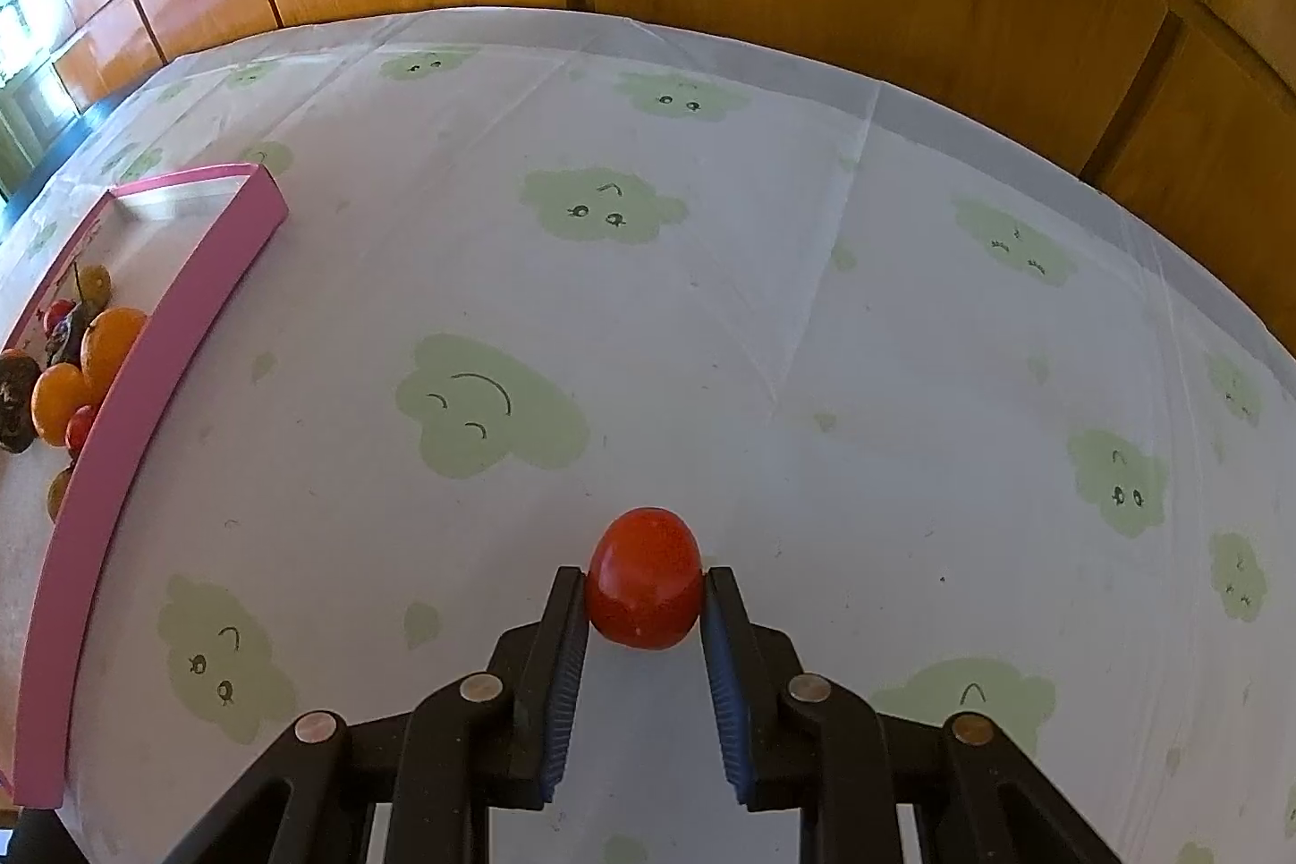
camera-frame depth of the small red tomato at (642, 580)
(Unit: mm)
109
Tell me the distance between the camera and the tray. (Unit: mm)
159
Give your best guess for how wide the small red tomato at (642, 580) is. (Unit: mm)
24
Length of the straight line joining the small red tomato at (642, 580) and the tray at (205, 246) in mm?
212
